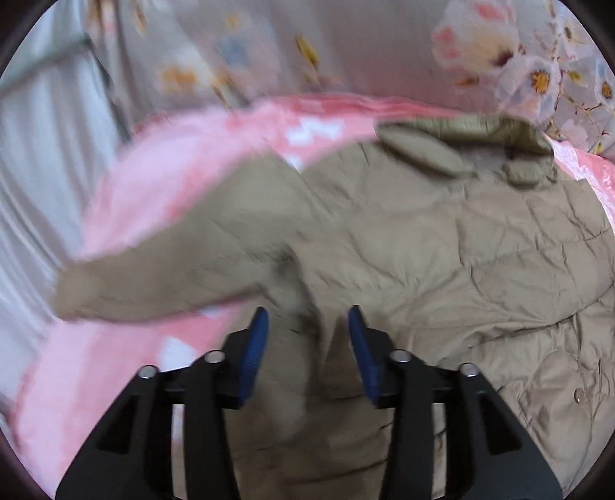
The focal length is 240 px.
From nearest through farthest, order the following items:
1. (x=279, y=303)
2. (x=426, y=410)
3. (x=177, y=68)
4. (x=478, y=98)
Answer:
(x=426, y=410), (x=279, y=303), (x=478, y=98), (x=177, y=68)

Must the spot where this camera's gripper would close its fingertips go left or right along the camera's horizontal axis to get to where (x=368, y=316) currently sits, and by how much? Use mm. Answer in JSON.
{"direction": "right", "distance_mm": 40}

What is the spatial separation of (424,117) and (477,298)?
0.785 ft

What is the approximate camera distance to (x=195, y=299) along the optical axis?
0.649ft

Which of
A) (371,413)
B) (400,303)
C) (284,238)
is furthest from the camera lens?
(284,238)

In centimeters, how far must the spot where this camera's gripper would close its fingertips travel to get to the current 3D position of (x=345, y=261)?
6.4

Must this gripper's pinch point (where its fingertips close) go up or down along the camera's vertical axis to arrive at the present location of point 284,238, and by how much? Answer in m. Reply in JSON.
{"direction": "up", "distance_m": 0.044}

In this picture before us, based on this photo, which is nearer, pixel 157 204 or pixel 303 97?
pixel 157 204

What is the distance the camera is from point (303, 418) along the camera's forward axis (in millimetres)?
109

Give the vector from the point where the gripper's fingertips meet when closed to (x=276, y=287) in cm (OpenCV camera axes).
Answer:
(-2.4, -0.5, 5.1)

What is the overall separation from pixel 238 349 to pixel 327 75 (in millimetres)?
464

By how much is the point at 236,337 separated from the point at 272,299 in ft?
0.285

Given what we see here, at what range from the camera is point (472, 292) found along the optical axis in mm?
139

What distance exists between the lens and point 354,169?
26.4 centimetres

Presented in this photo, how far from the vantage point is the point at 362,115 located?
391mm

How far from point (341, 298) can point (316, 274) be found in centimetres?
2.6

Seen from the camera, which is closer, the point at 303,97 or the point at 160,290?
the point at 160,290

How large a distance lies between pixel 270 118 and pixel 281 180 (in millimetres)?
260

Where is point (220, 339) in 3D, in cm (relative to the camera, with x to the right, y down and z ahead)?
(-7.5, 7.8, 18.3)

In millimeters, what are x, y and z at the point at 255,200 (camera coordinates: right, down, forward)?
(-52, -48, 227)

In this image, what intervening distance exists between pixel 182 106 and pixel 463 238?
23.33 inches

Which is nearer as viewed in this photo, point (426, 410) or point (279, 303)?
point (426, 410)

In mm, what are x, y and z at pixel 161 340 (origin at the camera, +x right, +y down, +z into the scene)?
(-143, 90, 186)

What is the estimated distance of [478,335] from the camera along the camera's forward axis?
0.114 metres

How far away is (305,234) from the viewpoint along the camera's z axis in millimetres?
204

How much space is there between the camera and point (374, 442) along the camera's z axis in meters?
0.091

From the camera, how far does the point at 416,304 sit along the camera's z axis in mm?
147
